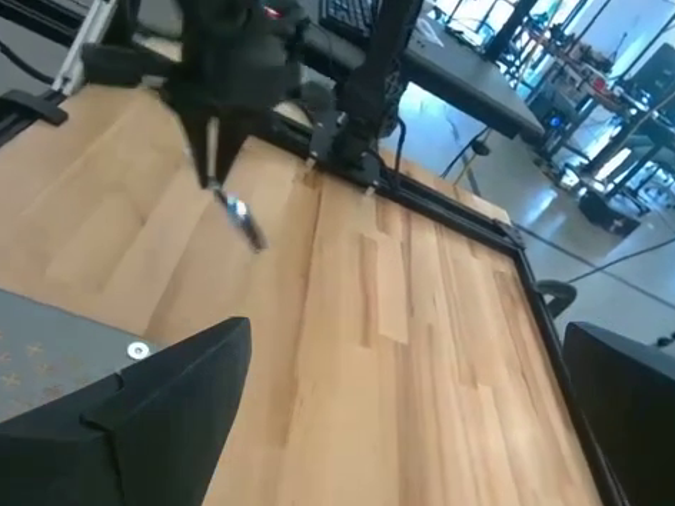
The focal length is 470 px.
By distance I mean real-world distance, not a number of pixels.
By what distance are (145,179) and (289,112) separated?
334mm

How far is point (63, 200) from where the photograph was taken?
1.549 feet

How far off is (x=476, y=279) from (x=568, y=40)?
4.787 meters

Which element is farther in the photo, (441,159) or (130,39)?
(441,159)

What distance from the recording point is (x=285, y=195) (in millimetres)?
655

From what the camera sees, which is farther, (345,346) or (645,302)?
(645,302)

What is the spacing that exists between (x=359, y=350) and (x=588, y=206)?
4.324 meters

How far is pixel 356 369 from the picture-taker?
1.598ft

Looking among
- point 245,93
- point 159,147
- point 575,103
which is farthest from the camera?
point 575,103

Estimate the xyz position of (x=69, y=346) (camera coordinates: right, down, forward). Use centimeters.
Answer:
(-19.6, 6.9, 35.3)

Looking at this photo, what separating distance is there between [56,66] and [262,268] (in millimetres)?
403

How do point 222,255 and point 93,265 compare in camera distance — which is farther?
point 222,255

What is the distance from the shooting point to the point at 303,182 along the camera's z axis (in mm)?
698

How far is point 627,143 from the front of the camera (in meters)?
4.135

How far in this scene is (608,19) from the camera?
14.220 feet

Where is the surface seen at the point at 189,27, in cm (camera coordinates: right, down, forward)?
(-10.2, -15.7, 33.1)

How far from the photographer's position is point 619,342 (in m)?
0.086

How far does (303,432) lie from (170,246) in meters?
0.233

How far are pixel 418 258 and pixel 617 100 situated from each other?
4439 millimetres

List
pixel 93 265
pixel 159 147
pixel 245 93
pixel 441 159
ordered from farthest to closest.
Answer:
1. pixel 441 159
2. pixel 159 147
3. pixel 93 265
4. pixel 245 93

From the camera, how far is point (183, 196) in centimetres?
55.7

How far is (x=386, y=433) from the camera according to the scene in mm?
445

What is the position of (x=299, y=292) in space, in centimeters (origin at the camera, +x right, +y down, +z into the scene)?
(-4.2, 4.5, 53.0)
